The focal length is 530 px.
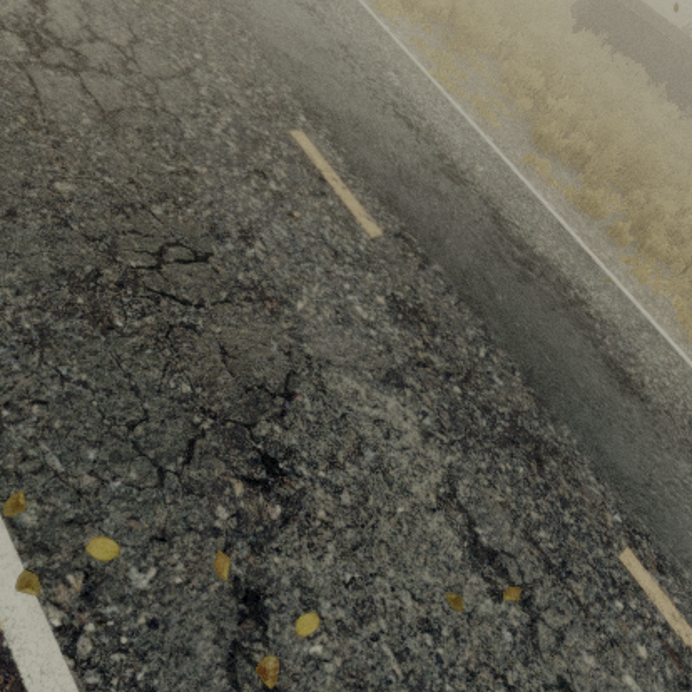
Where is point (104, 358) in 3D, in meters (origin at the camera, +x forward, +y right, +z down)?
(3.39, -1.49, 0.09)

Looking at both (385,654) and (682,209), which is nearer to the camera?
(385,654)

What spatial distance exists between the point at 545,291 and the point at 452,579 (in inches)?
147

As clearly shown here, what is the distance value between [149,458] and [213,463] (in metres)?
0.36

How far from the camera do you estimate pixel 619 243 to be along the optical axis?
26.9 ft

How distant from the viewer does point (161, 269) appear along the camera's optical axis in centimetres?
395

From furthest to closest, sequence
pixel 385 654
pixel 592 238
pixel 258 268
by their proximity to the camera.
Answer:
pixel 592 238 > pixel 258 268 > pixel 385 654

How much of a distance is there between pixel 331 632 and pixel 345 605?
165 mm

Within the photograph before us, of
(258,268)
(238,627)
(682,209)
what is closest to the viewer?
(238,627)

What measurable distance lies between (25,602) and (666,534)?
4.69m

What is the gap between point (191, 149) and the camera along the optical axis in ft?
15.9

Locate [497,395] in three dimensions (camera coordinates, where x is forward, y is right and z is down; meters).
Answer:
(4.57, 1.32, 0.44)

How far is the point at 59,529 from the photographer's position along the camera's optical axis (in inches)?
109

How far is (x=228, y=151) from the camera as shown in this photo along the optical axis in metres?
5.04

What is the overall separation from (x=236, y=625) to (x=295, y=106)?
519cm

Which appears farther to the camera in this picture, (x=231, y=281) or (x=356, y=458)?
(x=231, y=281)

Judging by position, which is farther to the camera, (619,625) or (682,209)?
(682,209)

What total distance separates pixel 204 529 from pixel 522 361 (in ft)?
10.8

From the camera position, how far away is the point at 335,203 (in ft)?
17.2

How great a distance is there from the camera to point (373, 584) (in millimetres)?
3167

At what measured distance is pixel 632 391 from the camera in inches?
218

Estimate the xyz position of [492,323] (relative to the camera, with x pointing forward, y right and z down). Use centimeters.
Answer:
(517, 144, -21)

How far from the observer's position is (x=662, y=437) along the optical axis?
528cm
